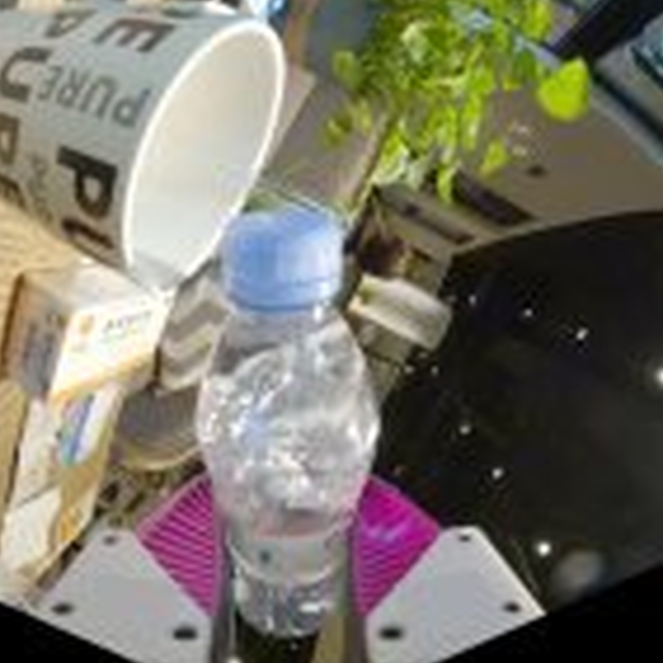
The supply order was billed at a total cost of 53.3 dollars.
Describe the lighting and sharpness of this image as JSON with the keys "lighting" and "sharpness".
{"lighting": "bright, with a dark area on the right", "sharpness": "soft and somewhat blurry"}

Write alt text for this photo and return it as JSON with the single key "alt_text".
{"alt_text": "A gripper with pink ribbed fingers around a clear plastic bottle with a blue cap, near a large printed cup, a small box and a leafy green plant."}

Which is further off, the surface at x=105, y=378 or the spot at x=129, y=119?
surface at x=105, y=378

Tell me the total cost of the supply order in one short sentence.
The supply order cost 53.3 dollars in total.

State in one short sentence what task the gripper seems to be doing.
The gripper seems to be grasping or holding an item between its fingers.

